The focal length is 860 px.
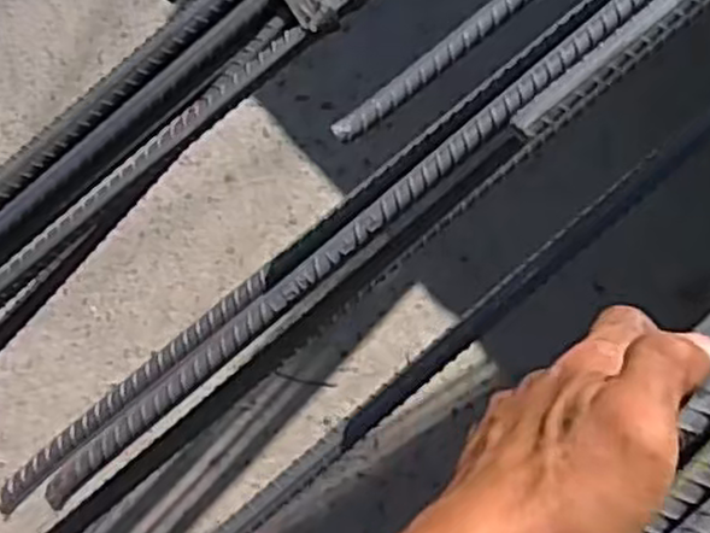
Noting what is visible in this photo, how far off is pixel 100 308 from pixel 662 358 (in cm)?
112.9

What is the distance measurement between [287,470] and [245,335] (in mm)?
936

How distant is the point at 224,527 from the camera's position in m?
1.274

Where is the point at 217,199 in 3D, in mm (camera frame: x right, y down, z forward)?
(-225, -110, 1386)

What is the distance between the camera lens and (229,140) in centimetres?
139.7

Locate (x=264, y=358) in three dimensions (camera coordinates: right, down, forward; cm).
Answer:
(-4.5, 4.3, 42.7)

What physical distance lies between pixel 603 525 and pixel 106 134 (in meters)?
0.275

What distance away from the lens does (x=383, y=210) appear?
394mm

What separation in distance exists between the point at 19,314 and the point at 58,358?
2.954 feet

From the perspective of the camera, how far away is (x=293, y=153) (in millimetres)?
1431

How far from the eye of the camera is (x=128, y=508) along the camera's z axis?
1.243 m

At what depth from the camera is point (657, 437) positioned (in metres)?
0.284

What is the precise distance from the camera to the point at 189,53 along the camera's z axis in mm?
415

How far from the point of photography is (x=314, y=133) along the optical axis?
4.710 ft

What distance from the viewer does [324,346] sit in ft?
4.378

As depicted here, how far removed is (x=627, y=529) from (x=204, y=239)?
114.6 cm

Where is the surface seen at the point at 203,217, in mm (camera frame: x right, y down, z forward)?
(-247, -80, 1377)
